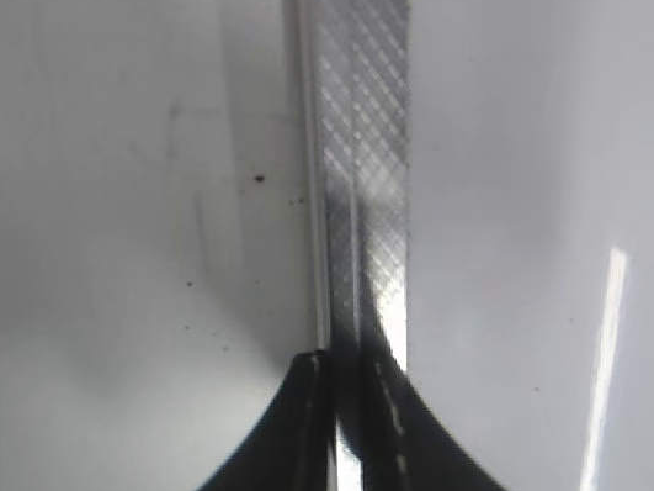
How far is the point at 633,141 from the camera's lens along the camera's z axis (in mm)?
128

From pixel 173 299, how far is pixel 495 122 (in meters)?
0.07

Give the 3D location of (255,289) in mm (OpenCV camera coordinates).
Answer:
(-14, 9, 122)

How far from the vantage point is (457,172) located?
123 mm

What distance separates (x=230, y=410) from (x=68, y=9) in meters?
0.08

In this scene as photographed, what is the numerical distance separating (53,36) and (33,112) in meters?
0.01

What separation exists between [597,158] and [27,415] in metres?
0.13

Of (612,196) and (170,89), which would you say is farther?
(612,196)

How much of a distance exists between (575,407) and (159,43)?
123 mm

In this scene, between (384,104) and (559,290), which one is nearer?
(384,104)

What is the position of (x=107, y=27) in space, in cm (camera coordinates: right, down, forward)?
(-3.7, -3.6, 10.2)

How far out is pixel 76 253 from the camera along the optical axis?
11.3 centimetres

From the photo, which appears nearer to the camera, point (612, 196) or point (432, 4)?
point (432, 4)

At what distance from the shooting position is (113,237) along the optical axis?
0.372ft

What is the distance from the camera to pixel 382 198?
114mm

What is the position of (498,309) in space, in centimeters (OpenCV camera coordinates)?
(3.8, 1.4, 13.5)

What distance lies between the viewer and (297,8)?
0.11 metres

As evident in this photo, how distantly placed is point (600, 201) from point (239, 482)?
0.319ft

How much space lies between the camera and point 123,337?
0.394ft

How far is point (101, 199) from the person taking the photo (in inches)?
4.36

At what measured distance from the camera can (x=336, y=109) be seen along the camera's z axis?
0.11 meters
